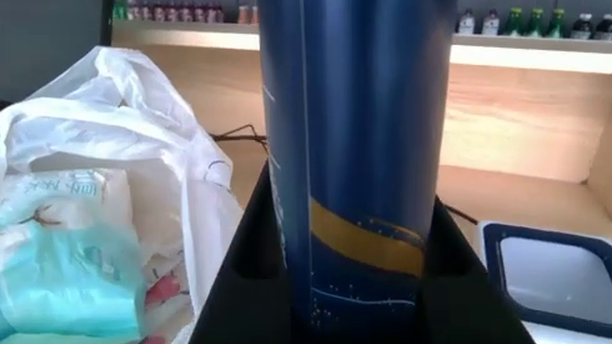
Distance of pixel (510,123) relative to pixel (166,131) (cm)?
42.4 centimeters
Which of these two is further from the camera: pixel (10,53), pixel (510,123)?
pixel (510,123)
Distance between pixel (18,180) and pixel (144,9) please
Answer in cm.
178.5 centimeters
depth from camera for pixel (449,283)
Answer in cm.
7.7 centimeters
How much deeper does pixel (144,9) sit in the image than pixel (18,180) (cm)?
154.1 centimeters
